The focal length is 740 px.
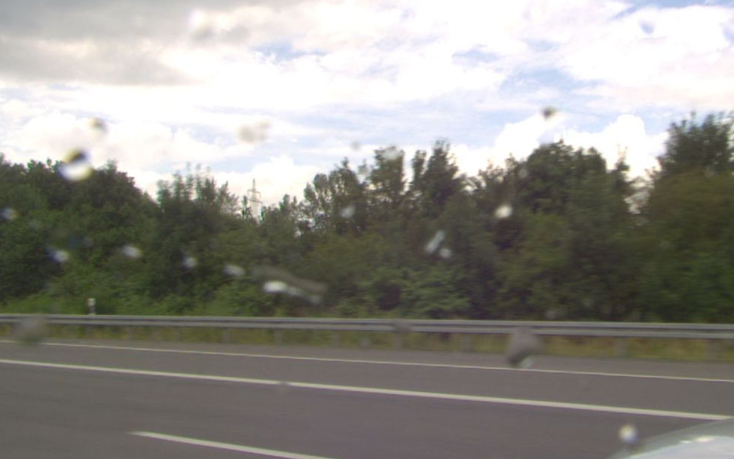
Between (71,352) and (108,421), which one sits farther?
(71,352)

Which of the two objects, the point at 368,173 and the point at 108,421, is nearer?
the point at 108,421

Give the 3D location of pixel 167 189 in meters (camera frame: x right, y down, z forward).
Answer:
(-11.07, -2.08, 42.90)

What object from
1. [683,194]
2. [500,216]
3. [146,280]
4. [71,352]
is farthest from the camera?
[146,280]

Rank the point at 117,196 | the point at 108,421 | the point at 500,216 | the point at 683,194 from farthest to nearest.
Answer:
the point at 117,196, the point at 500,216, the point at 683,194, the point at 108,421

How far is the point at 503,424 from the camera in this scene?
8.16 metres

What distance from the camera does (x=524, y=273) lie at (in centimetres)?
2841

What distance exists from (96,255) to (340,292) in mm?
22519

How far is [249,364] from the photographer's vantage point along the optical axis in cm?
1566

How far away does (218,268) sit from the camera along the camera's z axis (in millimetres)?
38695

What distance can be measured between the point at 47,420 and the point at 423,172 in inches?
1633

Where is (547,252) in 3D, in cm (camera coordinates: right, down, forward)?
(733, 87, 2942)

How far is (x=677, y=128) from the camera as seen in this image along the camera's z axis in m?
42.8

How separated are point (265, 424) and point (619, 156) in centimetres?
3634

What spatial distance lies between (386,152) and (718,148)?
20.3 m

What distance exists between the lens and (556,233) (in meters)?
30.7

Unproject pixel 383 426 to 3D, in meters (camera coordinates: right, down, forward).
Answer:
(0.19, 2.13, 8.21)

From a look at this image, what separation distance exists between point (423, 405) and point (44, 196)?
2157 inches

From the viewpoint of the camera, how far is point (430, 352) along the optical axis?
1864cm

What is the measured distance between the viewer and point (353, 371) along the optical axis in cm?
1408

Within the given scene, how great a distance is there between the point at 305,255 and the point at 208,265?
5.10 meters

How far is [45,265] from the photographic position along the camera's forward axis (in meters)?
49.7

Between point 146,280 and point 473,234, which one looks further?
point 146,280
